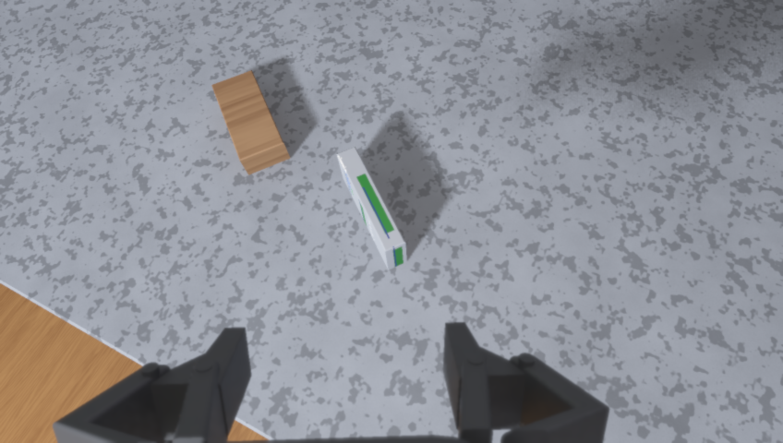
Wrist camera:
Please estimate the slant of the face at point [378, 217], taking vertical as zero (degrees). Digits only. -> 90
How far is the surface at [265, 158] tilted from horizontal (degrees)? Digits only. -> 90
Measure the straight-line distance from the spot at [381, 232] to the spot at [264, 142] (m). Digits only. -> 0.127
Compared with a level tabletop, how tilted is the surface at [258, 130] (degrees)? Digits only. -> 0
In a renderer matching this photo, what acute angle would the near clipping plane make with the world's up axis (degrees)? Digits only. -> 63
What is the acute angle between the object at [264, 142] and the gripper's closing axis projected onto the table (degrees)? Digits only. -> 67
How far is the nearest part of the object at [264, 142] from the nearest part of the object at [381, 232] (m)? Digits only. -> 0.049
